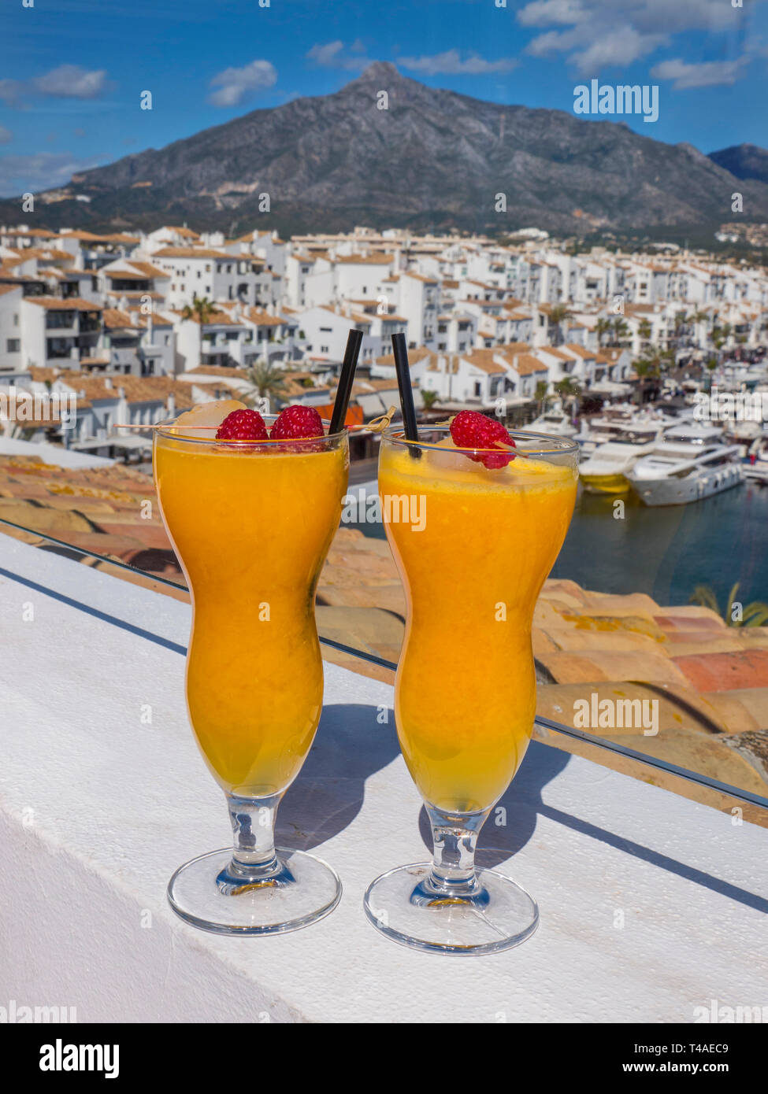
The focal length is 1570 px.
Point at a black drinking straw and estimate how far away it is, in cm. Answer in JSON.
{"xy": [406, 392], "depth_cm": 66.5}
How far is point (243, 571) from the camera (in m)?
0.65
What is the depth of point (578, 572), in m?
0.90
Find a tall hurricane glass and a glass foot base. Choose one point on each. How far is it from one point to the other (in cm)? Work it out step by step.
Tall hurricane glass: at (465, 667), depth ≈ 64.5 cm
Glass foot base: at (450, 917), depth ≈ 66.5 cm
Offset across the image ≈ 10.7 cm
Depth offset = 66.5 - 64.5 = 2.0 cm
Straight-line distance = sqrt(offset across the image^2 + depth offset^2) = sqrt(10.7^2 + 2.0^2) = 10.9 cm
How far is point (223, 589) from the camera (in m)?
0.66
